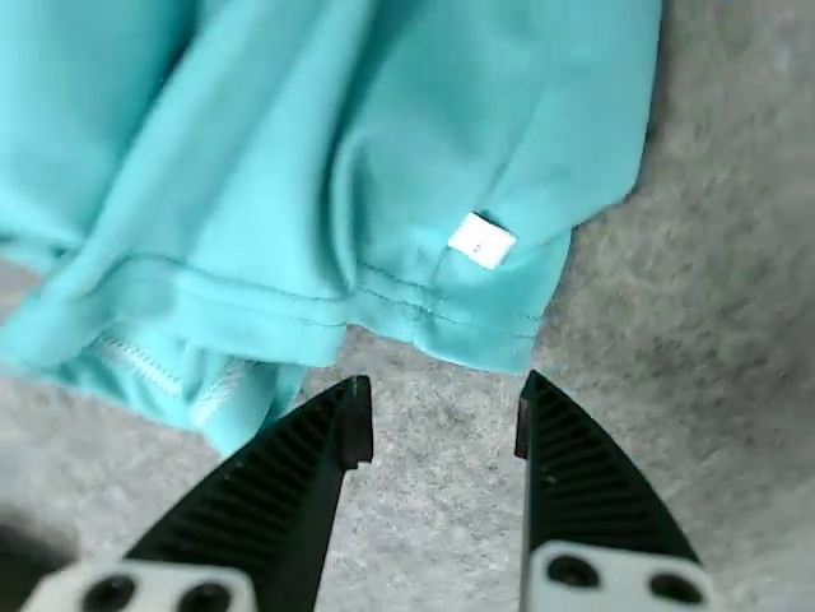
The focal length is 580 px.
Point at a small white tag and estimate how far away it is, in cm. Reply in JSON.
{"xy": [480, 241], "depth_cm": 16.6}
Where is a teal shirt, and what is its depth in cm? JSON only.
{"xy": [318, 153], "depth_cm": 14.4}
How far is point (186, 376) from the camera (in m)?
0.169
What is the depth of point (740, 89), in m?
0.159
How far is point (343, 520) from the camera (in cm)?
21.3
